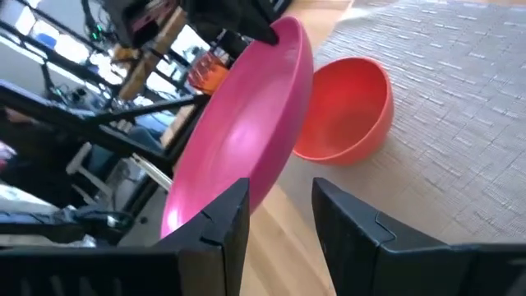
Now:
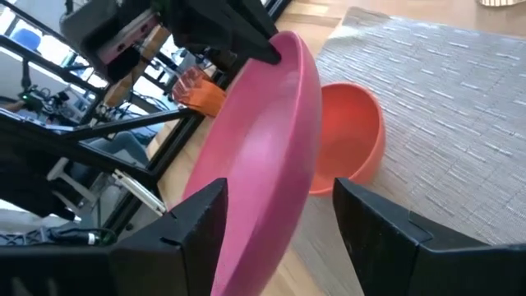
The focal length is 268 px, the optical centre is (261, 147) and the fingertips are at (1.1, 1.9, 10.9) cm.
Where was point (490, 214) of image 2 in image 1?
[495, 173]
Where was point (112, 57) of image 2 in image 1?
[140, 26]
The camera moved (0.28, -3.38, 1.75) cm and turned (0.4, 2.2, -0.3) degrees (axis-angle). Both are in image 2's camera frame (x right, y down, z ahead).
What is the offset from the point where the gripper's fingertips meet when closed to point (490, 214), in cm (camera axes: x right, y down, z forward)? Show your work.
Match in image 1: (495, 173)
Lens distortion: small
With the camera's turn undone = (495, 173) rotated by (-0.4, -2.2, 0.3) degrees = (477, 175)
Parallax in y = 175 − 214 = -39 px
Pixels from centre = 175 − 147 = 28 px
Depth = (focal length × move down − pixels from centre × move ahead) / parallax = (268 × (-3.38) − 28 × 1.75) / (-39) = (-905.84 − 49) / (-39) = -954.84 / (-39) = 24.5 cm
Right of the camera ≈ 21.2 cm
Down from the camera ≈ 6.1 cm
From the fingertips = (right, down, depth) − fingertips = (21.2, 6.1, 24.5) − (1.1, 1.9, 10.9) = (20.1, 4.2, 13.6) cm
Between the fingers? no
